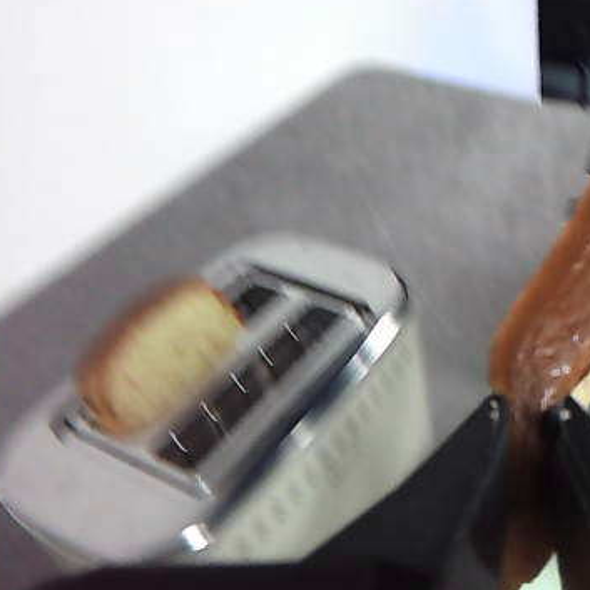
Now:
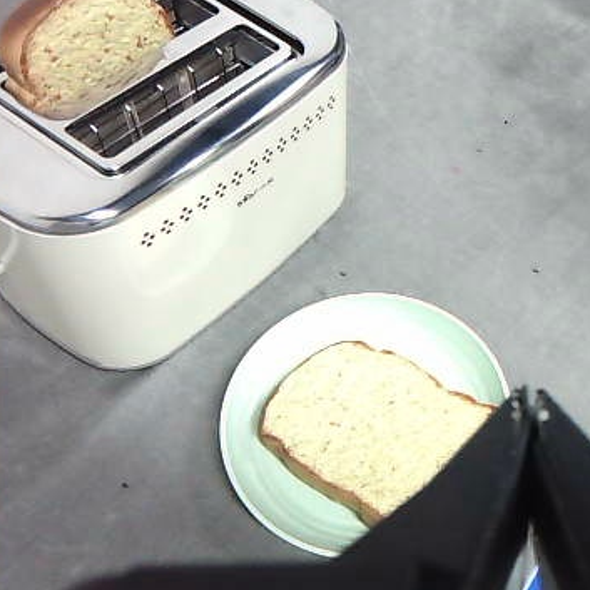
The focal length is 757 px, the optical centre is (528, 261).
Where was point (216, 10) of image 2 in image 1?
[281, 291]
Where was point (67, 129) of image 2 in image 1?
[153, 451]
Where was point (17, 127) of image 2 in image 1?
[105, 465]
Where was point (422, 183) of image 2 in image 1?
hidden
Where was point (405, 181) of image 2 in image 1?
hidden
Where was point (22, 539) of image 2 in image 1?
out of view
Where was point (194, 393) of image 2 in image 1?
out of view
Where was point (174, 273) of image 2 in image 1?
hidden
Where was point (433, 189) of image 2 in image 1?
hidden
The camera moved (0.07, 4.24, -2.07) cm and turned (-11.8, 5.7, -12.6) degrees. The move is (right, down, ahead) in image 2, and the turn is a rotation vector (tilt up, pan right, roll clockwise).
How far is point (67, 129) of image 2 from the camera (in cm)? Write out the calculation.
Match in image 1: (153, 451)
Lens distortion: small
With the camera's turn undone = (153, 451) rotated by (11.8, -5.7, 12.6) degrees = (46, 201)
Shift in y = 201 - 129 = 72 px
Pixels from centre = 201 - 261 = -60 px
Depth = (focal length * move down - pixels from centre * move ahead) / shift = (757 * 4.24 - (-60) * (-2.07)) / 72 = (3209.68 - 124.2) / 72 = 3085.48 / 72 = 42.9 cm
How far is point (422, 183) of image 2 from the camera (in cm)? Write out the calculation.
Match in image 1: hidden, so can't triangulate
Depth ~ 70.3 cm
